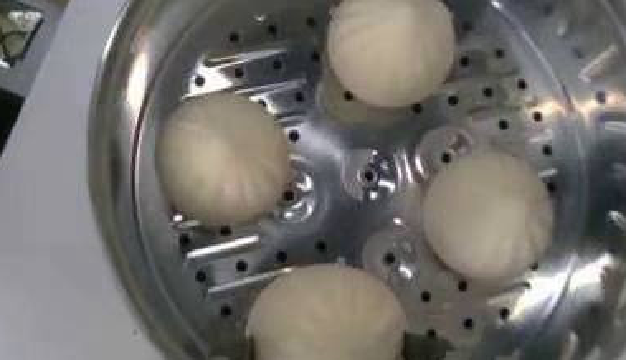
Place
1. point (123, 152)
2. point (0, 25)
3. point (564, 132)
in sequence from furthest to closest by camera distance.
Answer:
1. point (0, 25)
2. point (564, 132)
3. point (123, 152)

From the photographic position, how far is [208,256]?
12.42 inches

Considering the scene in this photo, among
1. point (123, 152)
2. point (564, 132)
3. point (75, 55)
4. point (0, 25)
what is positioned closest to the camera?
point (123, 152)

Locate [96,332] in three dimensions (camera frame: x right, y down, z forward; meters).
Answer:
(-0.181, 0.128, 0.448)

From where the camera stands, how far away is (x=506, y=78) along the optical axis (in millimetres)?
342

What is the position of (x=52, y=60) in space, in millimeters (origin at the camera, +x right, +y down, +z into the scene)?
(-229, -104, 492)

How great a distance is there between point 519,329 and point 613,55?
16.1cm

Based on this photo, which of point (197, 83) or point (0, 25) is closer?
point (197, 83)

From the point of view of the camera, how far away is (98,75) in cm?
25.2

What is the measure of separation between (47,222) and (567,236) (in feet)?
1.322

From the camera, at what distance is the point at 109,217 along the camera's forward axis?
0.249 meters

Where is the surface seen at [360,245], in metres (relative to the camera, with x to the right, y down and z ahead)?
(0.028, 0.039, 0.321)

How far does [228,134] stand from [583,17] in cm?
20.5

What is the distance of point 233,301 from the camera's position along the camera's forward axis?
12.27 inches

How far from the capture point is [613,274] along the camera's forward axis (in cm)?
28.2

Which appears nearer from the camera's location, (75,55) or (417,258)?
(417,258)

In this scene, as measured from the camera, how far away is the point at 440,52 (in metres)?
0.311

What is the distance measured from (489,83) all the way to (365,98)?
0.081 metres

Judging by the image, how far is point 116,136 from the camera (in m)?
0.273

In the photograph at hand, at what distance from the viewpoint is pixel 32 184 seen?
1.542 ft

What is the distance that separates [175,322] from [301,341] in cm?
8.4

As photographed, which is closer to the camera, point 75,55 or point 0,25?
point 75,55

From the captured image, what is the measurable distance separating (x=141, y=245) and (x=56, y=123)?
0.829 feet
